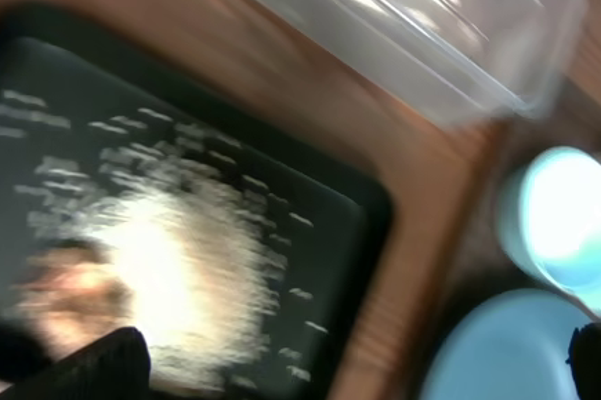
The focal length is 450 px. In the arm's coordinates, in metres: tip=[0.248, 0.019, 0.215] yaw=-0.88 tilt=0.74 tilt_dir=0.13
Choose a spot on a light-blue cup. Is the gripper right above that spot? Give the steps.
Light-blue cup: at (561, 229)
Where the gripper would land: (210, 286)
Offset right in the image: about 0.300 m
Offset up in the image: about 0.045 m
Image right, in the arm's axes = (cos(yaw), sin(yaw)) = (cos(-0.88), sin(-0.88)) = (0.637, -0.771)
Image up, in the arm's axes = (-sin(yaw), cos(yaw)) = (0.771, 0.637)
Move = offset right * image right + offset up * image up = 0.300 * (0.637, -0.771) + 0.045 * (0.771, 0.637) = (0.226, -0.203) m
New position = tip + move = (0.248, 0.019) + (0.226, -0.203) = (0.474, -0.184) m
Distance to move = sqrt(0.226^2 + (-0.203)^2) = 0.304 m
Lined up (within 0.02 m)? 0.304 >= 0.02, so no
